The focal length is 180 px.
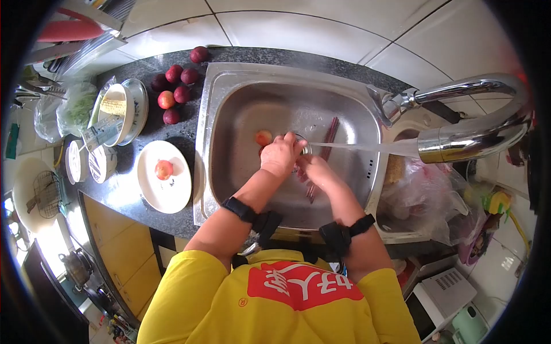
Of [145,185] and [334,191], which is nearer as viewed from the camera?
[334,191]

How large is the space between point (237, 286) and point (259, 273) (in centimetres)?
4.2

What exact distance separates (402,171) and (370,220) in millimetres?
241

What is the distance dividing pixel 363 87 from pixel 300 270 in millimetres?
397

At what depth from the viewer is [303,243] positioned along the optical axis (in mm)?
421

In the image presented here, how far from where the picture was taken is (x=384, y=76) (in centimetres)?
32.2

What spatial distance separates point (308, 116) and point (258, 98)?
0.15m

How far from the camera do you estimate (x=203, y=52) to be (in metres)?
0.31

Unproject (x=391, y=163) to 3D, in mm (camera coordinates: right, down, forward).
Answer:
(314, -20, 392)

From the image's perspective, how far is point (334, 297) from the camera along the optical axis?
190 mm

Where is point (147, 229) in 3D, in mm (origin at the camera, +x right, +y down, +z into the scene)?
(-1002, 468, 1089)

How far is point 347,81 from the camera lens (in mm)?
332

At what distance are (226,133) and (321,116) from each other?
0.27 meters

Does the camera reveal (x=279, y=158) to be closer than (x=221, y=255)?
No

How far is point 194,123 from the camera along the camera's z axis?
0.36 m

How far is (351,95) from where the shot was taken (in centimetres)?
33.5

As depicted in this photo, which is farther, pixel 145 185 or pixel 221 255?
pixel 145 185

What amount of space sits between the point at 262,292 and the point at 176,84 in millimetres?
435

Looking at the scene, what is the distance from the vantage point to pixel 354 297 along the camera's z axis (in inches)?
7.11

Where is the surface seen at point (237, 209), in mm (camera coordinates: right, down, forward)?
(-62, 67, 298)

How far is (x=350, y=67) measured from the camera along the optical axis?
32.2 cm

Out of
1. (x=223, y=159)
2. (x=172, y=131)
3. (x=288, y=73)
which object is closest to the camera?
(x=288, y=73)

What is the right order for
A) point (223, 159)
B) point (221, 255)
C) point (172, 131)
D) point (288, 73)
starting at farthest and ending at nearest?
point (223, 159)
point (172, 131)
point (288, 73)
point (221, 255)
